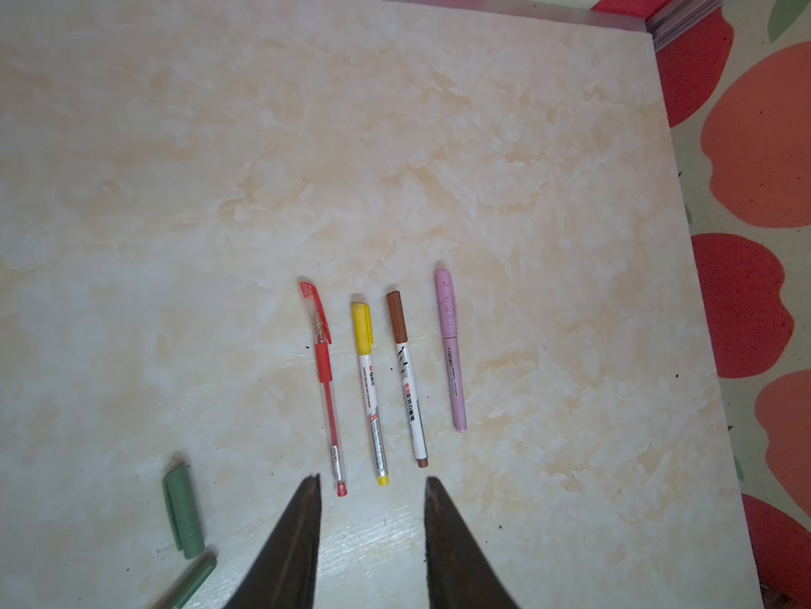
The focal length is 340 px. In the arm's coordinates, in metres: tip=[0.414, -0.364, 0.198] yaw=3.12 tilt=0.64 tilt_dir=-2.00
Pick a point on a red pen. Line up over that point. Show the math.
Red pen: pixel (324, 384)
Spot straight below the gripper: (299, 394)
Offset right in the image ≈ 0.020 m
Offset up in the image ≈ 0.006 m
Image right, in the arm's axes = (cos(yaw), sin(yaw)) = (cos(3.12), sin(3.12)) = (-1.000, 0.022)
Image up, in the arm's axes = (-sin(yaw), cos(yaw)) = (-0.022, -1.000)
Move = offset right × image right + offset up × image up = 0.020 × (-1.000, 0.022) + 0.006 × (-0.022, -1.000) = (-0.020, -0.006) m
Goal = tip + move = (0.414, -0.364) + (-0.020, -0.006) = (0.394, -0.370) m
Distance to move = √((-0.020)² + (-0.006)²) = 0.021 m
Lined up already (within 0.02 m)? 0.021 ≥ 0.02, so no
